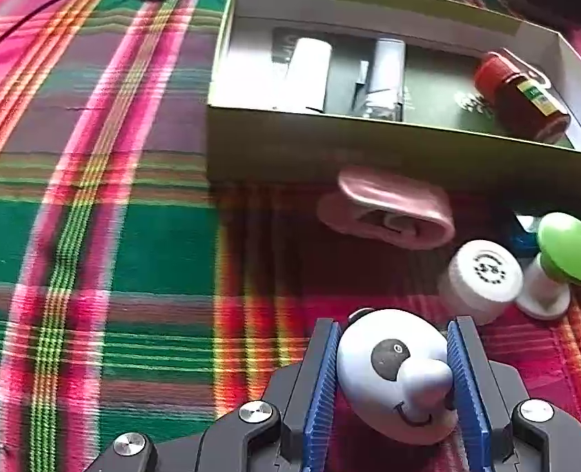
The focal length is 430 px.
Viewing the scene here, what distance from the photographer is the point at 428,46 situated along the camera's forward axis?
0.257 meters

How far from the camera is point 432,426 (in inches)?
4.03

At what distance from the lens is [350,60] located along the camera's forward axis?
232mm

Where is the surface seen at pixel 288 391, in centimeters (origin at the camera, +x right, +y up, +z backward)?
(-0.1, -3.3, -8.7)

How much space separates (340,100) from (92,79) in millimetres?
134

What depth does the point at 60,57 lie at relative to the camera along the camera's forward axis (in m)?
0.208

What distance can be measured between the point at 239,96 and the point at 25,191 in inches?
4.31

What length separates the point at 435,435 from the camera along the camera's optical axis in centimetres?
10.4

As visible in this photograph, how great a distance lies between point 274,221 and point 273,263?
0.018 metres

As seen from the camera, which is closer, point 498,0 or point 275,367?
point 275,367

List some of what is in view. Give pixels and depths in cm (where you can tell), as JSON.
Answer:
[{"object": "black cable", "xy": [12, 27]}, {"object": "white panda-face toy", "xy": [395, 376], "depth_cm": 10.2}, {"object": "pink case", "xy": [392, 207], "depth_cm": 14.1}]

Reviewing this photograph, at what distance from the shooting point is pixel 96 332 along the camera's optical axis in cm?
12.7

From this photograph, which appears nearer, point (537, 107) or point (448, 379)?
point (448, 379)

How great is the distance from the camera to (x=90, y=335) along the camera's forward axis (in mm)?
126

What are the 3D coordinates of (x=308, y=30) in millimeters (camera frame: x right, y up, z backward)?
(6, 128, -245)

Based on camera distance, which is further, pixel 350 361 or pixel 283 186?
pixel 283 186

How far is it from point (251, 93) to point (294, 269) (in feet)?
0.323

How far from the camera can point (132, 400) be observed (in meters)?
0.116
